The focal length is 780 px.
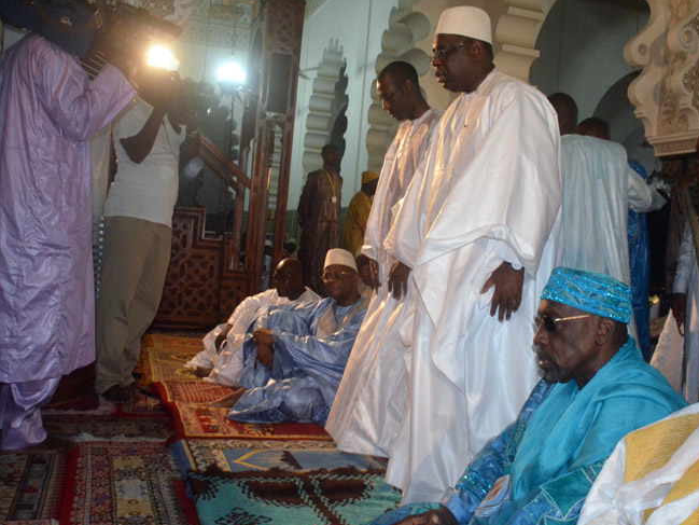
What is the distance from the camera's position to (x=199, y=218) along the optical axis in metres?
7.74

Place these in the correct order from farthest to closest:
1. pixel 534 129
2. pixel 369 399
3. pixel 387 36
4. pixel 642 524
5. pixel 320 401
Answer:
pixel 387 36 → pixel 320 401 → pixel 369 399 → pixel 534 129 → pixel 642 524

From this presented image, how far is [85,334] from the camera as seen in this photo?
357 cm

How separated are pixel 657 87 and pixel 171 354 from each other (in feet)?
13.7

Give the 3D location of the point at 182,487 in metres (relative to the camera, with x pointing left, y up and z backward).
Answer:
(0.66, -0.88, -3.06)

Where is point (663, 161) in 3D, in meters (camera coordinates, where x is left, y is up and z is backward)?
(-2.20, 0.71, -5.41)

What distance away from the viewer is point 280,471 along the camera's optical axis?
3200 mm

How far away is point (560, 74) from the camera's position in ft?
31.6

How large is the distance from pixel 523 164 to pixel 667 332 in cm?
263

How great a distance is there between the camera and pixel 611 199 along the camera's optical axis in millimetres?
3930

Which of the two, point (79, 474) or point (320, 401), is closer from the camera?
point (79, 474)

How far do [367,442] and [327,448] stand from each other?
0.88 ft

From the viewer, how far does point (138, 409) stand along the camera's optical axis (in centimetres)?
433

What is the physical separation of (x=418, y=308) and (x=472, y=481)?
109 centimetres

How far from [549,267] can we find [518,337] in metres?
0.33

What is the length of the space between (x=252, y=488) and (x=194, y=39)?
14.0 meters

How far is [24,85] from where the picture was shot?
3.34 metres

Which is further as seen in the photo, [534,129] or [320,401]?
[320,401]

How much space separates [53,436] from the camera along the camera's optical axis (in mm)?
3575

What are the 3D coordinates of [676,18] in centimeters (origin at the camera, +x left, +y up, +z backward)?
(-219, 163, -519)

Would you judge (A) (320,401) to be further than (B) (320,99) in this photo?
No

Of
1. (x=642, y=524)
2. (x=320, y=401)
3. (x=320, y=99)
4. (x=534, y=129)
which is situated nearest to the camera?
(x=642, y=524)

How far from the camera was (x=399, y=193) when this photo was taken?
4100mm
